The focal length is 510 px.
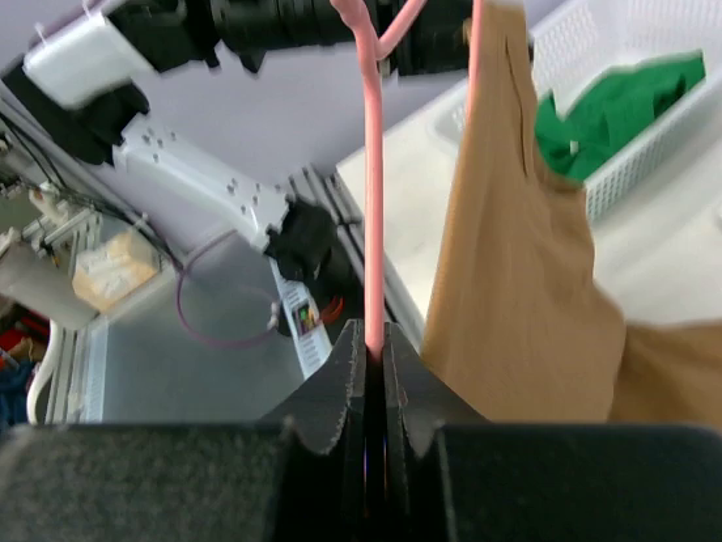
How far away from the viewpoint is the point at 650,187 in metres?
0.571

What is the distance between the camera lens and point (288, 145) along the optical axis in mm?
906

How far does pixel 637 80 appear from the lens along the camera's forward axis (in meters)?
0.578

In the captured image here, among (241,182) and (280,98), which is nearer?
(241,182)

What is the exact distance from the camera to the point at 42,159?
78.8 cm

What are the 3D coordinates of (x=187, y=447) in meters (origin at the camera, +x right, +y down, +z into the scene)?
(-0.011, 0.011, 0.033)

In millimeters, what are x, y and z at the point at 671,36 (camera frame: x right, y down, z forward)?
(397, -300, 627)

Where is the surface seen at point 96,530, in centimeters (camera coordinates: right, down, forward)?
(-1.5, 1.5, 3.0)

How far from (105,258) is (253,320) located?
0.339 m

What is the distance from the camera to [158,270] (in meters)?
0.964

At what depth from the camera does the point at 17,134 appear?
752mm

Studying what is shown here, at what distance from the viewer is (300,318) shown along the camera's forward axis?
71.8cm

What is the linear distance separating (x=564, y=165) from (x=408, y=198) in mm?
234

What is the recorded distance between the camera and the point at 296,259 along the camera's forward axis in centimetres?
61.4

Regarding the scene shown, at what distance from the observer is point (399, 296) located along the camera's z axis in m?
0.660

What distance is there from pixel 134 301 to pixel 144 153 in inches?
18.78

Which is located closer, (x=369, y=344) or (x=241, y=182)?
(x=369, y=344)

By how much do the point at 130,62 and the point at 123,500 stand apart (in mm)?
451

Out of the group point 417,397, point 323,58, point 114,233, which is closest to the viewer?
point 417,397

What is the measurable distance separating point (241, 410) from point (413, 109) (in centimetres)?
58.7

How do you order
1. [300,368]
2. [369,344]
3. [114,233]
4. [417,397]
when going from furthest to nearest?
[114,233] → [300,368] → [369,344] → [417,397]

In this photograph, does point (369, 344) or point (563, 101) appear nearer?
point (369, 344)

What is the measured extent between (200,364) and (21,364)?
46.23 inches
